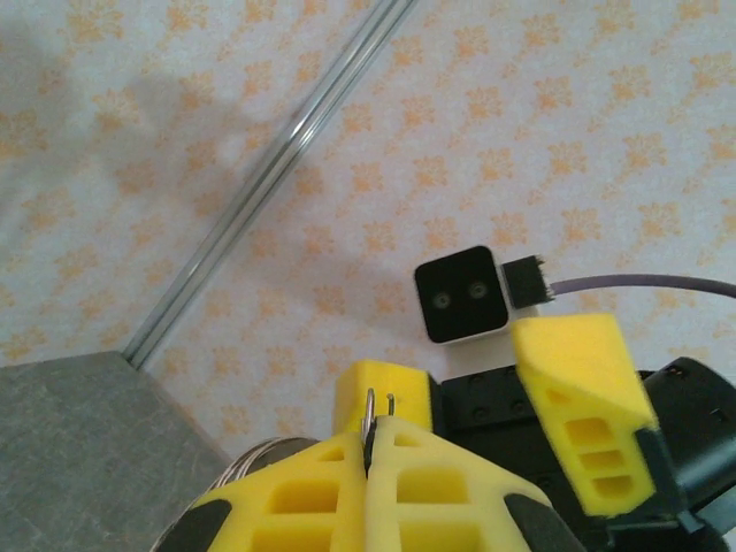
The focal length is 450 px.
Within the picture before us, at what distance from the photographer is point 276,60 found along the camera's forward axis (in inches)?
22.91

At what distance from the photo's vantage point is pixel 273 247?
727 millimetres

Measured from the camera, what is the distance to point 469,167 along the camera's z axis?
2.159ft

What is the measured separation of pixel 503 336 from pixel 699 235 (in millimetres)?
533

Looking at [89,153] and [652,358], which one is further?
[652,358]

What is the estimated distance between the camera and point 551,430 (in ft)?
0.40

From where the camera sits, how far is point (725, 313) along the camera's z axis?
22.47 inches

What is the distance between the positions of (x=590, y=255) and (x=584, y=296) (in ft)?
0.18

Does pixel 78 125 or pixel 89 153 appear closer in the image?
pixel 78 125

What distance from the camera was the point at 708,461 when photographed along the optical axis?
0.20 metres

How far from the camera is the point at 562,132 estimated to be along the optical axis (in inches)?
24.71

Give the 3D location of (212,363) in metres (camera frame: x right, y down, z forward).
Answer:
(-0.248, 0.143, 0.743)

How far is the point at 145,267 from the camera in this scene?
2.134 feet

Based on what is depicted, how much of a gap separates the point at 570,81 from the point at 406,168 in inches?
10.09

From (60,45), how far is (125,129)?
10.9 cm

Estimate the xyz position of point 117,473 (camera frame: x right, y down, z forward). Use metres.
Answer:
(-0.288, 0.231, 0.528)

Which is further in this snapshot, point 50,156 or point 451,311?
point 50,156

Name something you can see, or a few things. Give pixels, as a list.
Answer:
- keyring (370, 405)
